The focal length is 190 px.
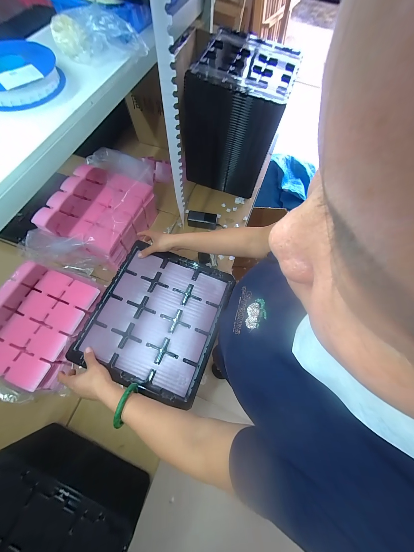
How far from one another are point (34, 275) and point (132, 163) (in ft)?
1.640

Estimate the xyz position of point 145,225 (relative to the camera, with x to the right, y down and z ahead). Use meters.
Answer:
(-0.260, -0.210, 0.811)

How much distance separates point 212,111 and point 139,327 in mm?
722

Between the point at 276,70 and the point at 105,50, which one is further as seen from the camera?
the point at 276,70

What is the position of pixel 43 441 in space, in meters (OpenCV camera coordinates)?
(-0.411, 0.416, 0.486)

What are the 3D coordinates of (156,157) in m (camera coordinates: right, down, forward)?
(-0.269, -0.634, 1.030)

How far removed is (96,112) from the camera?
1.569ft

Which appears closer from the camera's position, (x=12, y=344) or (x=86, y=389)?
(x=86, y=389)

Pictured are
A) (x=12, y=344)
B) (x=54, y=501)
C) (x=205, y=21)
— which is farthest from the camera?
(x=205, y=21)

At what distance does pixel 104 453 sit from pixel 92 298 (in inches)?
17.48

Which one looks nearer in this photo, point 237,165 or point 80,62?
point 80,62

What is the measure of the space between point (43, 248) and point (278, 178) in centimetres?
150.3

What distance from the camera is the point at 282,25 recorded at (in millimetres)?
1687

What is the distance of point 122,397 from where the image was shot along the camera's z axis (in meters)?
0.382

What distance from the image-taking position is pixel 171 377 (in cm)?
47.8

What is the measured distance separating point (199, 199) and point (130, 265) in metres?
0.503

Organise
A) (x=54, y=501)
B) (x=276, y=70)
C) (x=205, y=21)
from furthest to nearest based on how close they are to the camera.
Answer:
(x=205, y=21)
(x=276, y=70)
(x=54, y=501)

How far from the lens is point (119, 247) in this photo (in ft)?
2.259

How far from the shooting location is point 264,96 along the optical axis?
0.581m

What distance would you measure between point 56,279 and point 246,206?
31.93 inches

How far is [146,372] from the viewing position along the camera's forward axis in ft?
1.570

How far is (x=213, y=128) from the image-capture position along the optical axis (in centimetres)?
69.3

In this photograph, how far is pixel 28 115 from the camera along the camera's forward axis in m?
0.463
